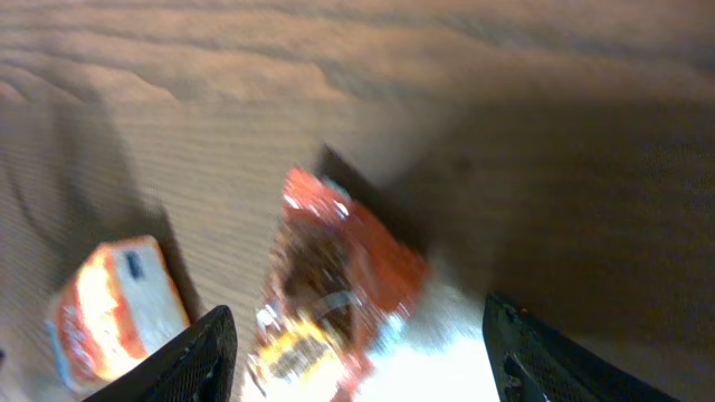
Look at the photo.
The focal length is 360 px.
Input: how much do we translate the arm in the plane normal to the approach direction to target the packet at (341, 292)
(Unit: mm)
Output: 4 mm to the left; 4 mm up
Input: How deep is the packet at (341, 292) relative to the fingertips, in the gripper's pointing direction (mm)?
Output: 11 mm
